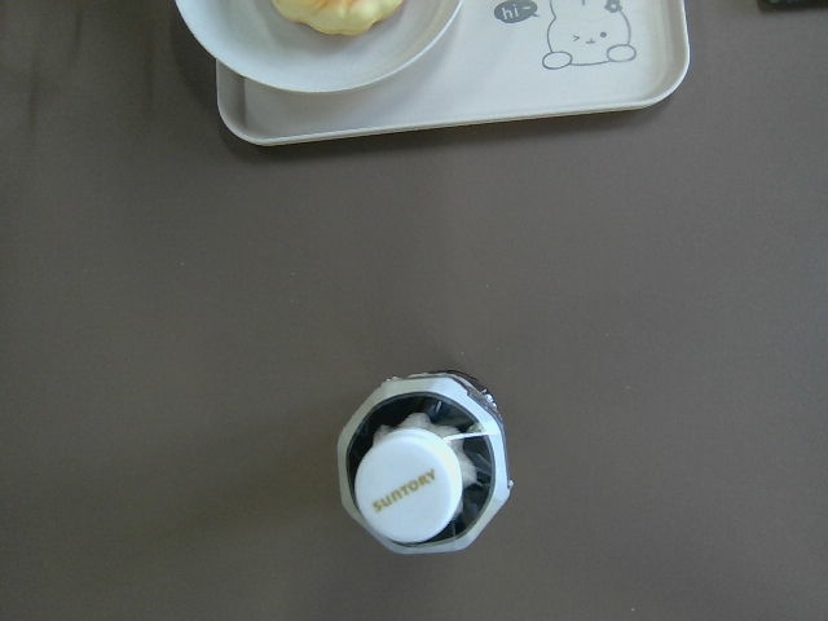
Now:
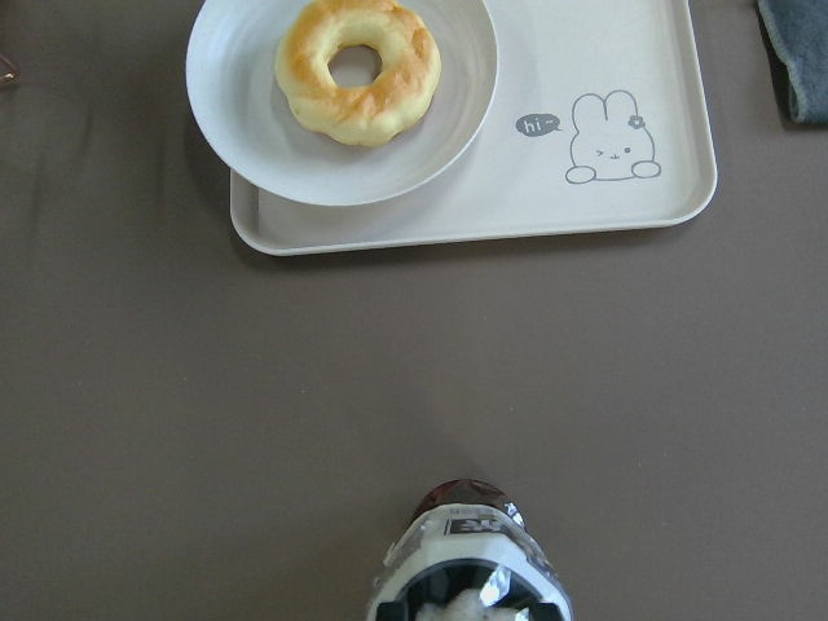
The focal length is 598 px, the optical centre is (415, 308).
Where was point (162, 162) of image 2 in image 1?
[151, 58]
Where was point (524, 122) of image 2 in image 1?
[502, 8]
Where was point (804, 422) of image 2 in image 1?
[763, 292]
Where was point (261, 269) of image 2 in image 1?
[249, 160]
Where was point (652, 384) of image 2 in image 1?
[621, 260]
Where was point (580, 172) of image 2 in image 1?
[556, 58]
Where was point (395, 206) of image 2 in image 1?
[376, 95]
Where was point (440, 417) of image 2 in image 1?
[420, 294]
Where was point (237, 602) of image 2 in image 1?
[237, 462]
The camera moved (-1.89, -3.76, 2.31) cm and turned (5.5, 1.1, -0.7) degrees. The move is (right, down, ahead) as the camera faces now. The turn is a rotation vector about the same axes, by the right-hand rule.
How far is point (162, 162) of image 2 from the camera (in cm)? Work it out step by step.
In image 1: (151, 58)
Lens distortion: small
With the camera's turn undone = (151, 58) rotated by (-5.5, -1.1, 0.7) degrees = (149, 118)
Shift in y = 118 - 162 = -44 px
Pixels from centre = 118 - 308 = -190 px
Depth = (focal length × move down - pixels from centre × move ahead) / shift = (598 × (-3.76) - (-190) × 2.31) / (-44) = (-2248.48 - (-438.9)) / (-44) = -1809.58 / (-44) = 41.1 cm
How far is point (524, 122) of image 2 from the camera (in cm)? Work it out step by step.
In image 1: (502, 8)
Lens distortion: small
With the camera's turn undone = (502, 8) rotated by (-5.5, -1.1, 0.7) degrees = (490, 78)
Shift in y = 78 - 122 = -44 px
Pixels from centre = 78 - 308 = -230 px
Depth = (focal length × move down - pixels from centre × move ahead) / shift = (598 × (-3.76) - (-230) × 2.31) / (-44) = (-2248.48 - (-531.3)) / (-44) = -1717.18 / (-44) = 39.0 cm
